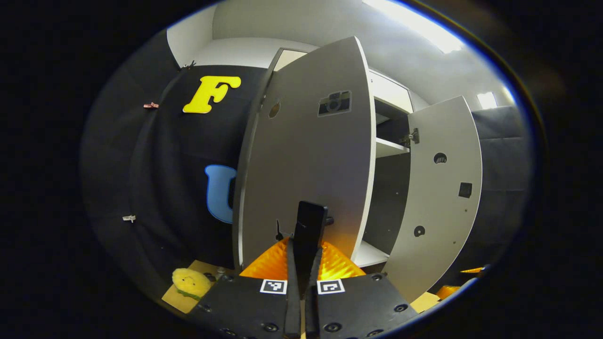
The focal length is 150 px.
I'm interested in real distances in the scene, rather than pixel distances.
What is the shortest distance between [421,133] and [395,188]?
24.3cm

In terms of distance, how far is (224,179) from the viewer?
2.041 ft

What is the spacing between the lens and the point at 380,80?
0.390m

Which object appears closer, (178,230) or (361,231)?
(361,231)

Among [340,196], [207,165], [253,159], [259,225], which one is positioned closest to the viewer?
[340,196]

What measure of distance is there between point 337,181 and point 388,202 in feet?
1.558

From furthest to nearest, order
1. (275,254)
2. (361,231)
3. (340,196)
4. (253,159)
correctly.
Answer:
(253,159) > (340,196) > (361,231) > (275,254)

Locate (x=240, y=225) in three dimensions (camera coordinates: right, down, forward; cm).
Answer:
(-13.1, 13.3, 29.1)

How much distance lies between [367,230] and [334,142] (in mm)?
608

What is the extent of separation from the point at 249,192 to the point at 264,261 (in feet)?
0.686

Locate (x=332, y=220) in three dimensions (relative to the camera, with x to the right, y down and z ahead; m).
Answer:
(0.031, 0.055, 0.140)

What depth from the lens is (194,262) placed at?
21.92 inches

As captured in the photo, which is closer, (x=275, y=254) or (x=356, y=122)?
(x=275, y=254)

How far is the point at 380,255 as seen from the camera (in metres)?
0.423

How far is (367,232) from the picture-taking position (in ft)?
1.918

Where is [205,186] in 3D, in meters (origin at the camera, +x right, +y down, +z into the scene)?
(-0.446, 0.079, 0.600)

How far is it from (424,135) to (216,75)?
3.508 ft

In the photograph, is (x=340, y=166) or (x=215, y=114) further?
(x=215, y=114)

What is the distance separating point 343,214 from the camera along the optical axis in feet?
0.449

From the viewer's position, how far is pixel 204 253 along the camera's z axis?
22.96 inches

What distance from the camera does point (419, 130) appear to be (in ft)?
1.166

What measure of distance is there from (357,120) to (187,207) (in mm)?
800

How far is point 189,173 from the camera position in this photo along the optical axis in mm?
579
